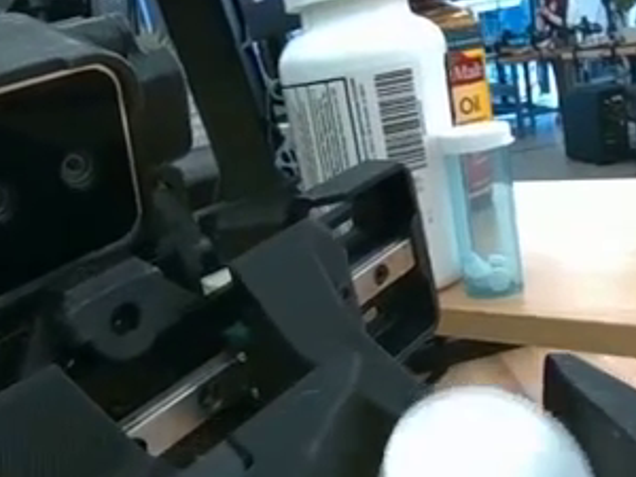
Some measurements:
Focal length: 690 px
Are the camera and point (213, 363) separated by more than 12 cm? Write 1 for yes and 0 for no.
1
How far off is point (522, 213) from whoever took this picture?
35.1 cm
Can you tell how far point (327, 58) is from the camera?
24.6 cm
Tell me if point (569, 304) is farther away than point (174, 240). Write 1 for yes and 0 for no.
1
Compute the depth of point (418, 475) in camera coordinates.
8.6 cm
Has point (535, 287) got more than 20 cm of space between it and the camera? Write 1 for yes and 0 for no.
1
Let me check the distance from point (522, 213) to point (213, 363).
23.7 cm
